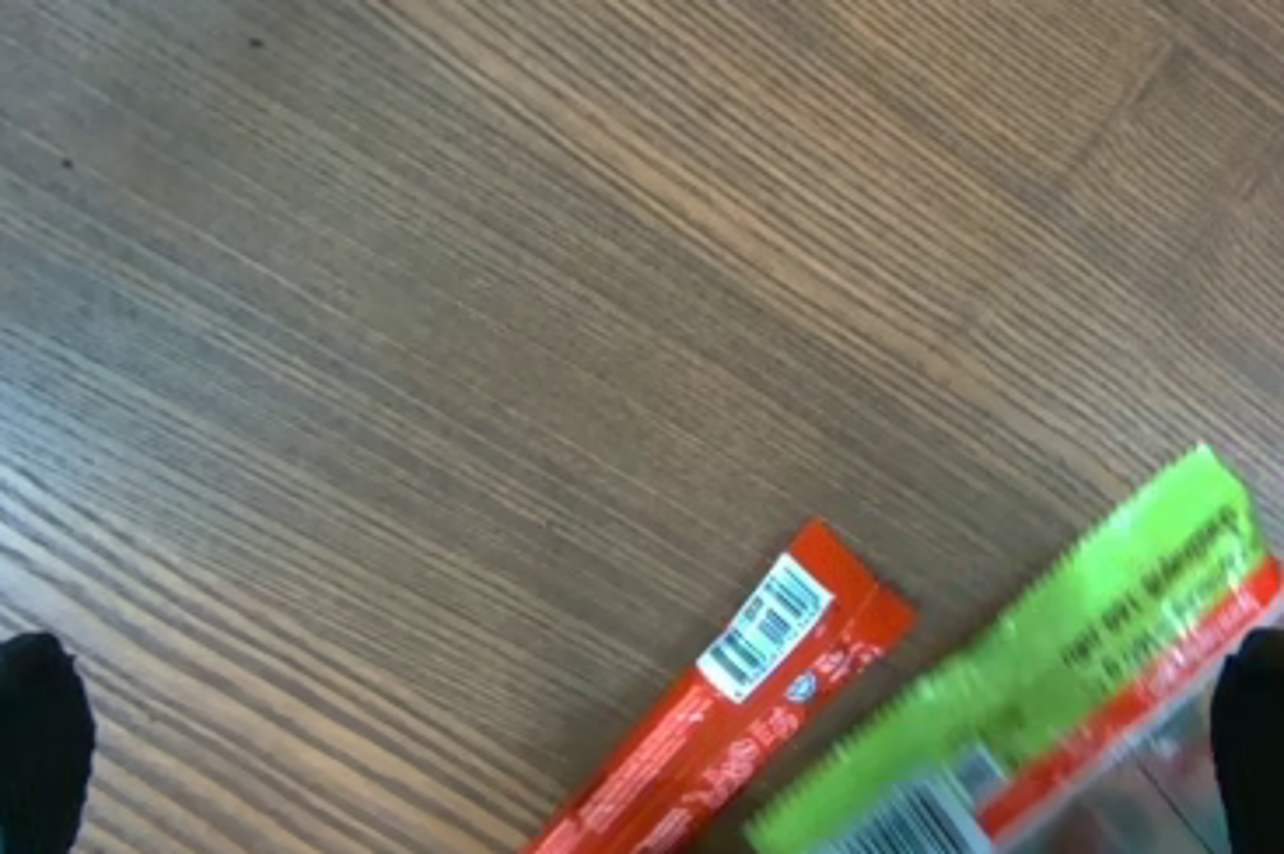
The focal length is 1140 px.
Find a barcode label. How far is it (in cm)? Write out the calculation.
Position in the image: (781, 610)
Edge pixels: (718, 690), (809, 575)
Size in the image = √((809 − 718)² + (690 − 575)²) = 147 px
Physical size ≈ 3.3 cm
Distance from the camera = focal length × physical size / size in the image = 1140 × 3.3 / 147 = 25.6 cm
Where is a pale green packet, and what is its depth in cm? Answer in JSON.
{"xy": [984, 747], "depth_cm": 27.4}
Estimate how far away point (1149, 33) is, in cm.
25.4
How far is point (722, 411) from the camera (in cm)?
25.5
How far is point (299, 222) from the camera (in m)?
0.24
